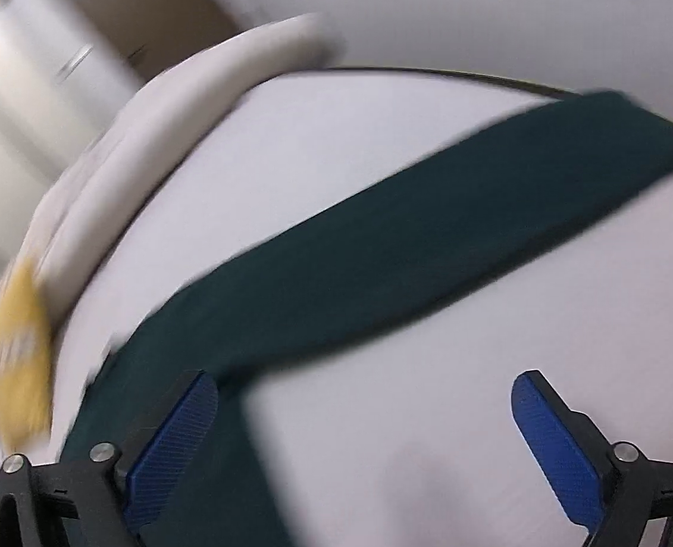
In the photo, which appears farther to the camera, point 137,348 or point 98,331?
point 98,331

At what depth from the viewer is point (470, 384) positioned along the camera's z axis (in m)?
0.201

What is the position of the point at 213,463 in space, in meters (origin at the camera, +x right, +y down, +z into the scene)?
(-0.112, 0.166, 0.283)

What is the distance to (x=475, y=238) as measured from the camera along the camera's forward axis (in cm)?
24.2

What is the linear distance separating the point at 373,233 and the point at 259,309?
0.130 m

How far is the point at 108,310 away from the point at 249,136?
1.565 ft

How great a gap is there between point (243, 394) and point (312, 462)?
10.2 centimetres

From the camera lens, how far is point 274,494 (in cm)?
23.2

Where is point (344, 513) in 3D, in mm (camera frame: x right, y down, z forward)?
(2, 150, 196)

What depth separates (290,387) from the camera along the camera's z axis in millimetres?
281

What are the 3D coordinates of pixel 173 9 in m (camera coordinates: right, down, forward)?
(-1.213, -1.882, 1.952)

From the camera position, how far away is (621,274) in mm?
165

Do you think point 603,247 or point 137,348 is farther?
point 137,348

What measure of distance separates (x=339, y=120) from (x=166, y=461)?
484 mm

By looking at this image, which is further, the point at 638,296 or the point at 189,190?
the point at 189,190

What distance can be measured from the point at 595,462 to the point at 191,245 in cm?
57.0

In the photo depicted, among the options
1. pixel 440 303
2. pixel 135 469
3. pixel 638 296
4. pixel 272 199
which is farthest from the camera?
pixel 272 199

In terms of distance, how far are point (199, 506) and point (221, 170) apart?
0.555 meters

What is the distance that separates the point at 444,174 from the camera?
0.297 metres

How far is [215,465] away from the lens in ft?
0.922

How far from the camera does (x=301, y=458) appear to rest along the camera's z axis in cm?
23.8

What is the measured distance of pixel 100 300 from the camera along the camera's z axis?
788 mm

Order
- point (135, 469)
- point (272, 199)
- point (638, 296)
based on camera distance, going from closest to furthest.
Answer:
point (135, 469)
point (638, 296)
point (272, 199)
